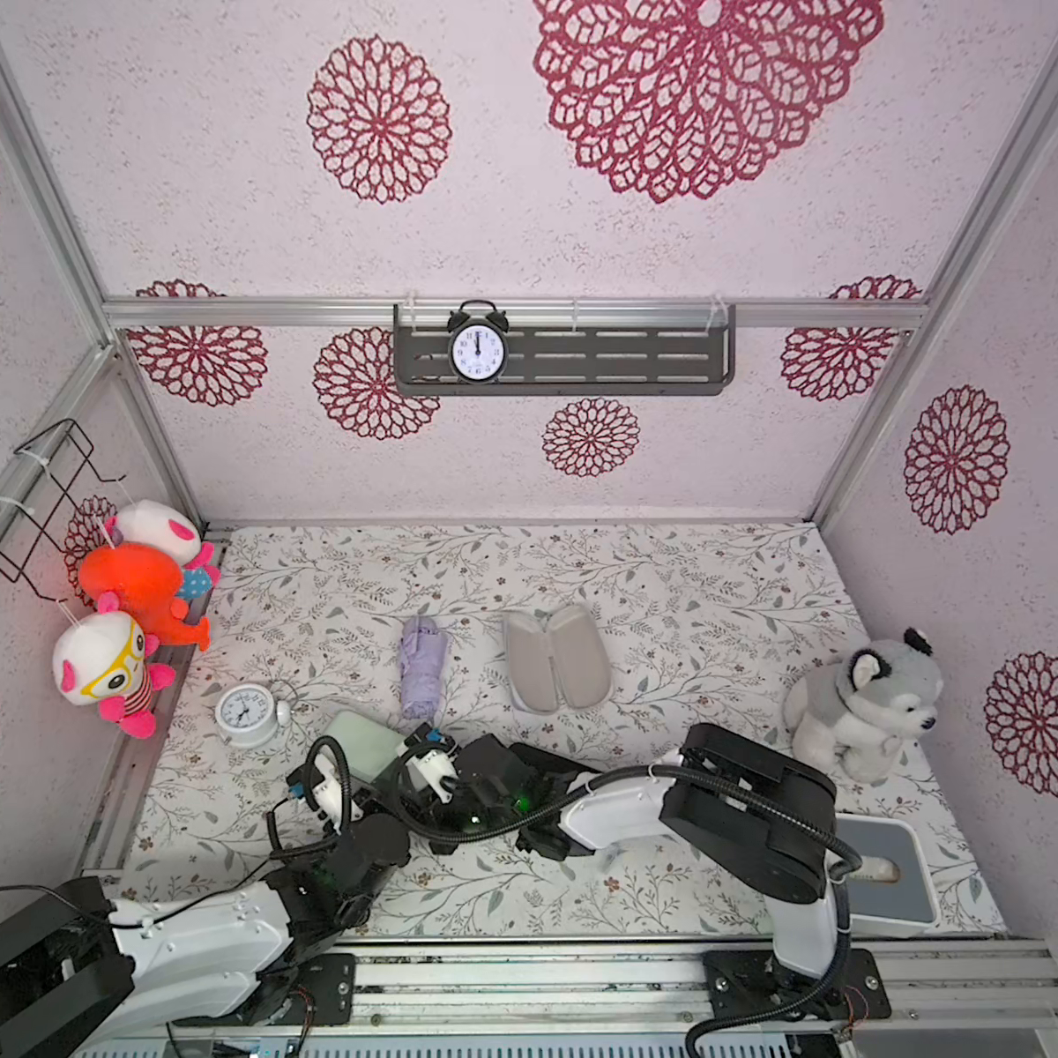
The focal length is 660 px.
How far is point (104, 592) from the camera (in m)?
0.85
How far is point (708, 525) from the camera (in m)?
1.25
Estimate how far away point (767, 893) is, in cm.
56.8
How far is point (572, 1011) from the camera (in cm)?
74.7
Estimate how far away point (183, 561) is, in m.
1.01
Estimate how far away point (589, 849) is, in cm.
67.7
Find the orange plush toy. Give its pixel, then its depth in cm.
(124, 576), 91.2 cm
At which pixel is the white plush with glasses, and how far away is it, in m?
(102, 658), 0.819 m
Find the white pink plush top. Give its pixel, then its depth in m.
(173, 530), 0.960 m
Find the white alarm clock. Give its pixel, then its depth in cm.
(246, 715), 94.5 cm
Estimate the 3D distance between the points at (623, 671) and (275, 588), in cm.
61.1
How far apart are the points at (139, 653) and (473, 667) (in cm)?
47.6
